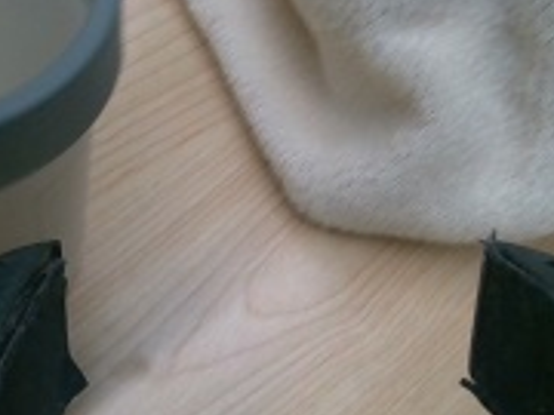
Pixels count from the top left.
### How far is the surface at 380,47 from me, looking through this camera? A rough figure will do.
About 0.20 m.

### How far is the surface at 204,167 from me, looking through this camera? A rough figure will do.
About 0.21 m.

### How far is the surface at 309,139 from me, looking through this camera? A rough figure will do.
About 0.21 m.

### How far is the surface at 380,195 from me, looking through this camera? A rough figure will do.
About 0.20 m.

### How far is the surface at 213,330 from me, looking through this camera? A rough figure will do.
About 0.18 m.

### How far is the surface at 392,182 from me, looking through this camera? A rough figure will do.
About 0.20 m.

